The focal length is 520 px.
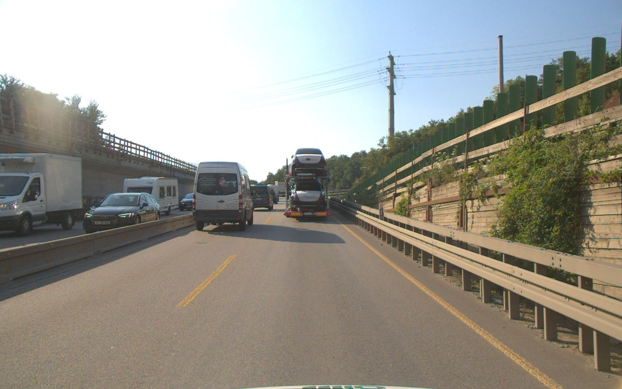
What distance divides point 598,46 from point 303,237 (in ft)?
40.3

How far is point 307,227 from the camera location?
923 inches

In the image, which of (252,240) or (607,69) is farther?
(252,240)

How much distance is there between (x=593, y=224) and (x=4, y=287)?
8847 millimetres

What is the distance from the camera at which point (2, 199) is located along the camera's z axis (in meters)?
17.4

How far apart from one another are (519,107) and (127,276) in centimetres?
811

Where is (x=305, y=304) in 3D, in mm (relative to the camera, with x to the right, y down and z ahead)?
(-156, 1516, 7383)

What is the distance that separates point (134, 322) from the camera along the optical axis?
20.7ft

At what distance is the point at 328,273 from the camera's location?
33.7 feet

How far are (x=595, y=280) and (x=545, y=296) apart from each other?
25.1 inches

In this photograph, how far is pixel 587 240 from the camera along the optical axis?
7010 millimetres

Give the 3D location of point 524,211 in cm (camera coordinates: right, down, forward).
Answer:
(325, 31, 815)

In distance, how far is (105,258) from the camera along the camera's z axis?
1208cm

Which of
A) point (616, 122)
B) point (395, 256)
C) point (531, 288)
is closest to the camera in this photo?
point (531, 288)

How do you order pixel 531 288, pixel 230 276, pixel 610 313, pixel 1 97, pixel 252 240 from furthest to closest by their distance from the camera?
pixel 1 97 > pixel 252 240 > pixel 230 276 > pixel 531 288 > pixel 610 313

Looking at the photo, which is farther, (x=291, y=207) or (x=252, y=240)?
(x=291, y=207)

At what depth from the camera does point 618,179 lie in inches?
253

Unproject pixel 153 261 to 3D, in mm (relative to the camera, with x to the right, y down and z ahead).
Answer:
(-3642, 1495, 11721)

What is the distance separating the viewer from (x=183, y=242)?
53.3 ft

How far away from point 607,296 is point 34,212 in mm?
18504

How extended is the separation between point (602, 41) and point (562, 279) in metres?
3.81

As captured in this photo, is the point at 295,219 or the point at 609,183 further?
the point at 295,219

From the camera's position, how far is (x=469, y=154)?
11955 mm
